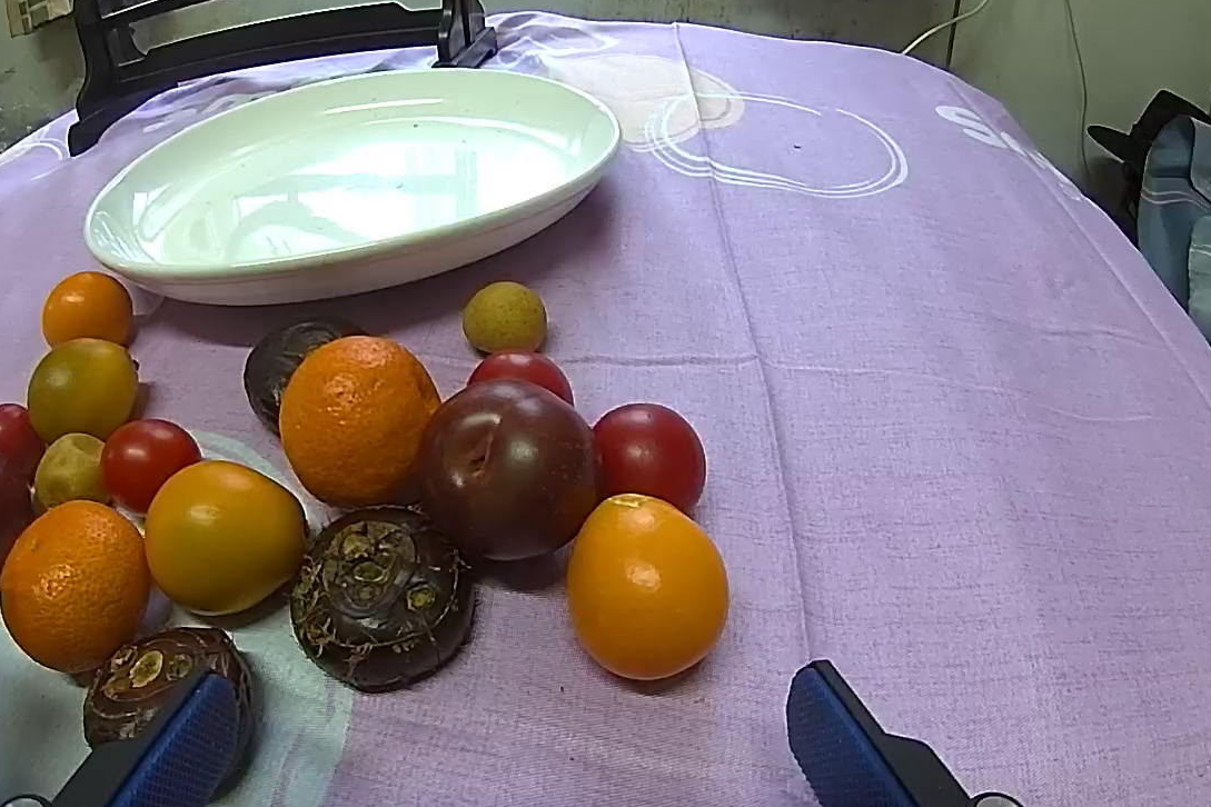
Compare the depth of the dark brown fruit at pixel x=385, y=590 and the white plate at pixel x=385, y=179; which is closer to the camera? -> the dark brown fruit
What would you say the width of the orange at pixel x=644, y=575 is? -> approx. 3.3 cm
Could you tell me how far apart the dark brown fruit at pixel x=385, y=590 and the orange at pixel x=644, y=575 really are? -> approx. 5.4 cm
